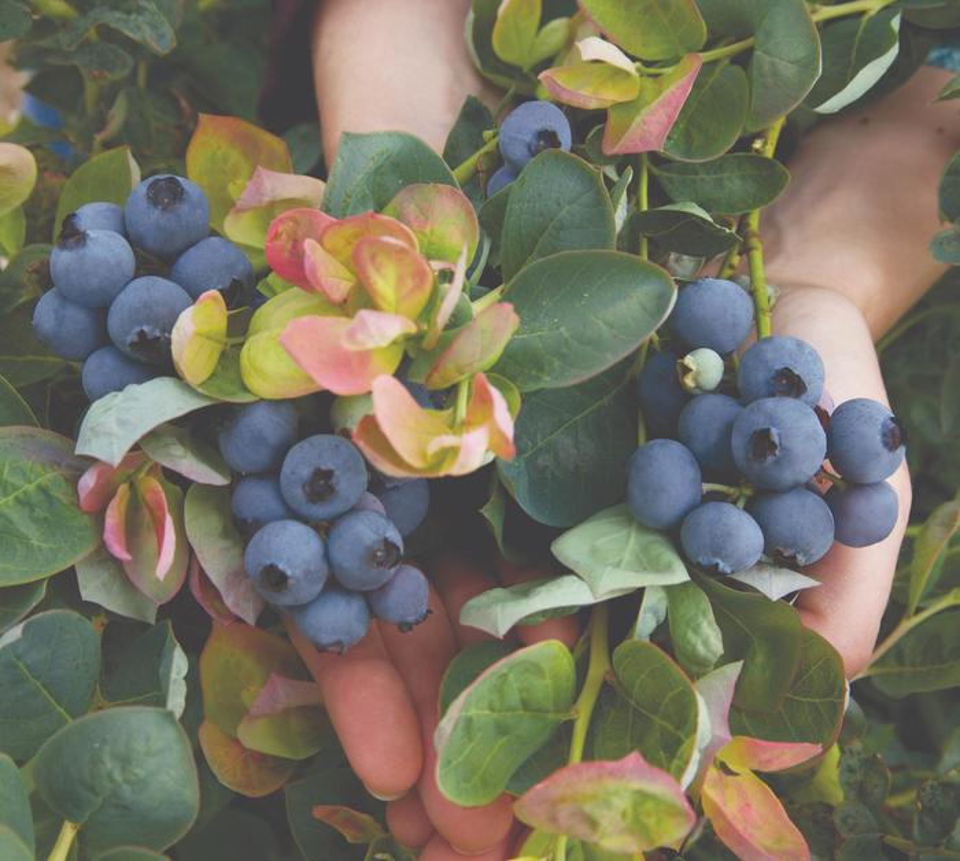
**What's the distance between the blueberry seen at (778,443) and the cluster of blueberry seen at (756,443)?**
Roughly 4 mm.

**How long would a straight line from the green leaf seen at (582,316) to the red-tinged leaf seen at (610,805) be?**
About 89 mm.

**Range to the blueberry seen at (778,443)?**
Roughly 309 mm.

